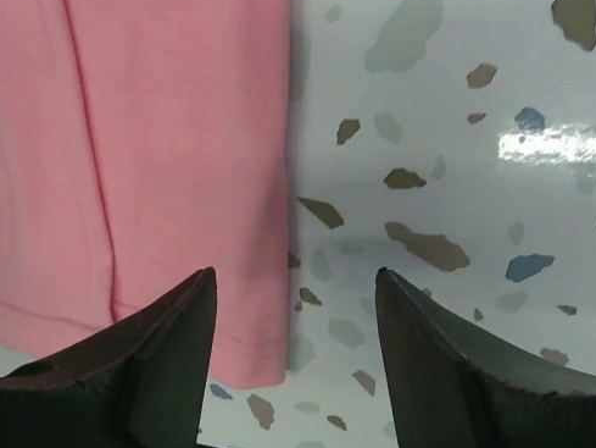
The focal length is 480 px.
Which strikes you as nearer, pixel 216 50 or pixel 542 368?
pixel 542 368

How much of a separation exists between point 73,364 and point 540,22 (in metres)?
0.142

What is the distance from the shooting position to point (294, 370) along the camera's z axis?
0.208m

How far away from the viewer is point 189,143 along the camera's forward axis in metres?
0.176

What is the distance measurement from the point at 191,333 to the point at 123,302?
0.362 ft

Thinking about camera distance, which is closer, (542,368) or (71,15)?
(542,368)

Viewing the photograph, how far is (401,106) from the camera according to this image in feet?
0.498

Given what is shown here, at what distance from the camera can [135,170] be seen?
0.187 metres

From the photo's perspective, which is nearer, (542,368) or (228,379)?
(542,368)

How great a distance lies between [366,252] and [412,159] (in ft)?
0.127

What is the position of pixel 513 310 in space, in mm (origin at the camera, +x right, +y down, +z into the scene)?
(77, 31, 170)

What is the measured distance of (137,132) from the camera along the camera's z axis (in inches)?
7.09

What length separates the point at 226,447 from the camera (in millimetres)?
241

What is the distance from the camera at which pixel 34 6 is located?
0.171 m

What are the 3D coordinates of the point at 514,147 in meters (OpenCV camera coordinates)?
(0.067, -0.024, 0.148)

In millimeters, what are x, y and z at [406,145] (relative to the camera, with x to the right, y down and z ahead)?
(35, -25, 156)

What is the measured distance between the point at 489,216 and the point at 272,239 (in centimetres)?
7.5

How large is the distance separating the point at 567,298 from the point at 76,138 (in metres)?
0.191

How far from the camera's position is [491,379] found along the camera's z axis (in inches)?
2.58

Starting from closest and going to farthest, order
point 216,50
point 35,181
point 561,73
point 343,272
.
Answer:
point 561,73, point 216,50, point 343,272, point 35,181

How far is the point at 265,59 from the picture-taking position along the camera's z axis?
15.4 cm

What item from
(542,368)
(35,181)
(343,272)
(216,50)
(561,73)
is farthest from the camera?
(35,181)

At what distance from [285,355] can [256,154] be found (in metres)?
0.086
